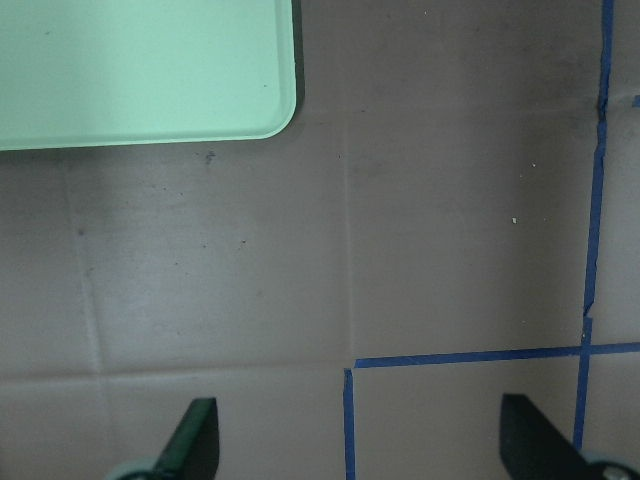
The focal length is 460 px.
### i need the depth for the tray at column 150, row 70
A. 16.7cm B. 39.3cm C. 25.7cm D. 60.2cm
B

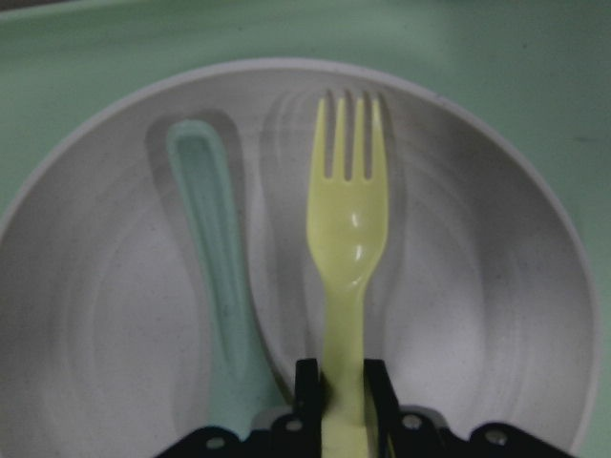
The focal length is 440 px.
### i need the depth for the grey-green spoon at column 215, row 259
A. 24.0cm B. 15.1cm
B

